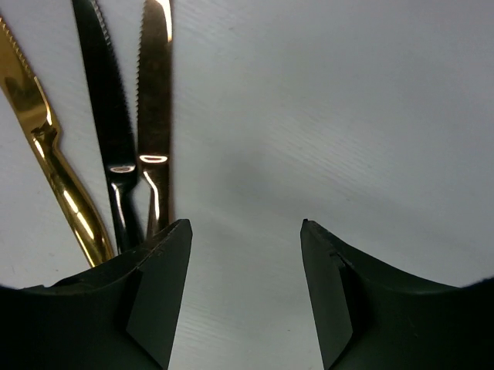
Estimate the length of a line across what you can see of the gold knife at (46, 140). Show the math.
True span ≈ 1.7 cm
Edges: (31, 148), (60, 134)
Span in the image = sqrt((60 - 31)^2 + (148 - 134)^2) = 32 px
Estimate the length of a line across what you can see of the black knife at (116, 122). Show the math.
True span ≈ 1.9 cm
Edges: (96, 126), (129, 120)
Span in the image = sqrt((129 - 96)^2 + (126 - 120)^2) = 34 px
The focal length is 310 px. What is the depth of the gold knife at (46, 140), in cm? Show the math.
Distance = focal length * true span / span in the image = 310 * 1.7 / 32 = 16.5 cm
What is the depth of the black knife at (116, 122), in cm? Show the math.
Distance = focal length * true span / span in the image = 310 * 1.9 / 34 = 17.3 cm
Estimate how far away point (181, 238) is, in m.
0.13
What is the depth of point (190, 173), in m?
0.18
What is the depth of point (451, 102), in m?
0.19
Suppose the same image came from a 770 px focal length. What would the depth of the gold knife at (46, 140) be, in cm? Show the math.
Distance = focal length * true span / span in the image = 770 * 1.7 / 32 = 40.9 cm
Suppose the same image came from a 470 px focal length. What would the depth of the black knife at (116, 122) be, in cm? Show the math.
Distance = focal length * true span / span in the image = 470 * 1.9 / 34 = 26.3 cm
